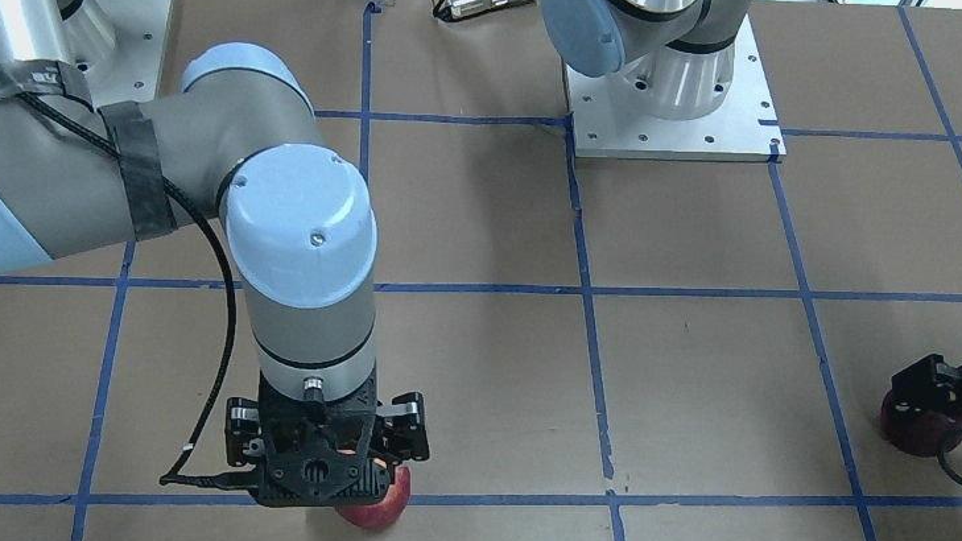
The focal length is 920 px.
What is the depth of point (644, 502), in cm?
86.6
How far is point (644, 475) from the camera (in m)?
0.877
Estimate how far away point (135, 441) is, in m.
0.872
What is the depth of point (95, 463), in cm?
86.1
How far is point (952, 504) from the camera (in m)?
0.875
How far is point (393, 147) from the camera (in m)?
1.073
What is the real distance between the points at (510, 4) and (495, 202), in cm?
32.1
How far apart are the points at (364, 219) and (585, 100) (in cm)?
70.0
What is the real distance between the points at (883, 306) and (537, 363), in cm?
38.7
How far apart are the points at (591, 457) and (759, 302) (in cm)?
27.1
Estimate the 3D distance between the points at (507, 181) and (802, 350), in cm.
36.9
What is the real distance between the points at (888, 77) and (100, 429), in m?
1.028
